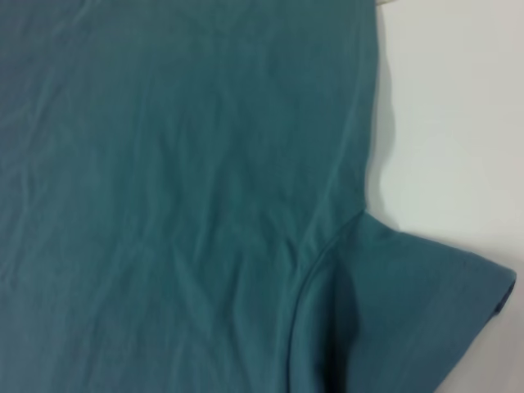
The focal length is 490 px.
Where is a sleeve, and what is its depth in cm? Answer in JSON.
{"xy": [394, 306], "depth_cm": 23.5}
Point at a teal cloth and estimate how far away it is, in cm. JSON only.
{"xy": [193, 247], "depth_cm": 28.6}
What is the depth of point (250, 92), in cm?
32.0
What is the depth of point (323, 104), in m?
0.295
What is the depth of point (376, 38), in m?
0.304
